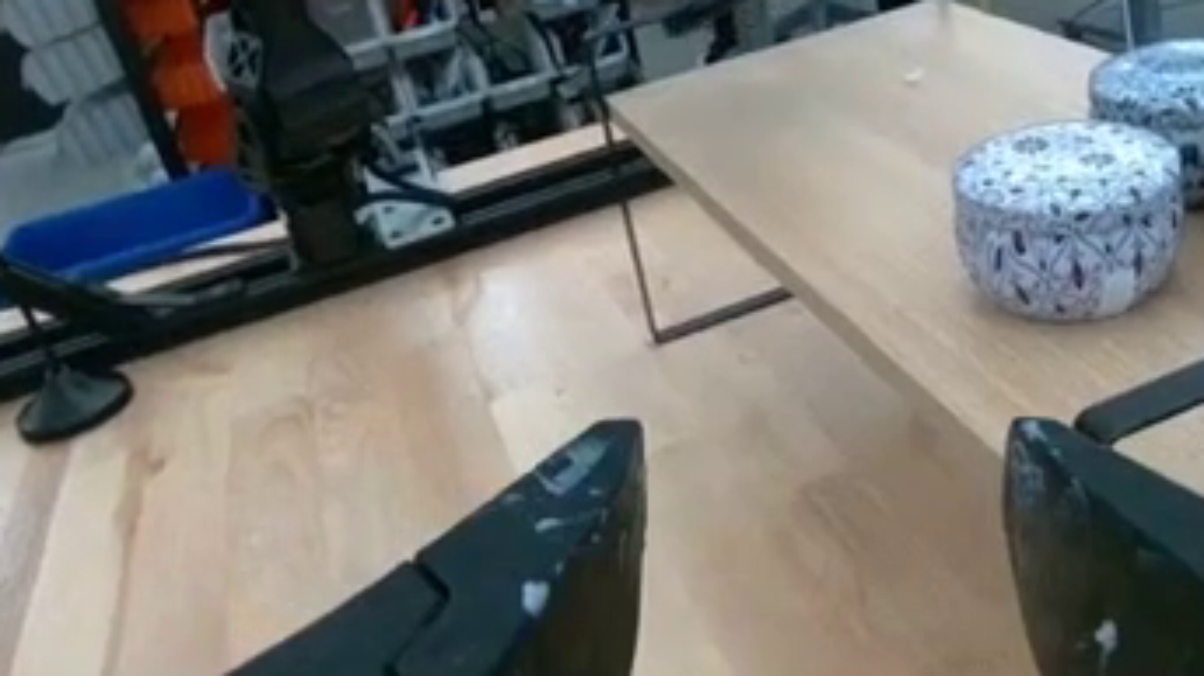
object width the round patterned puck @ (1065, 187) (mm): 58
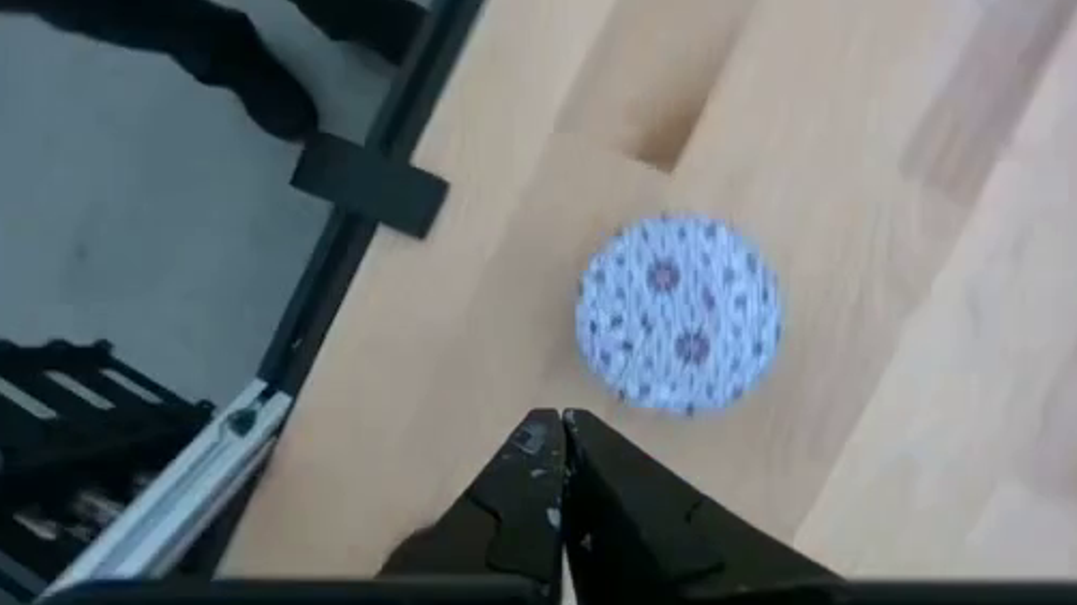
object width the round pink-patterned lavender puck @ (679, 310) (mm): 60
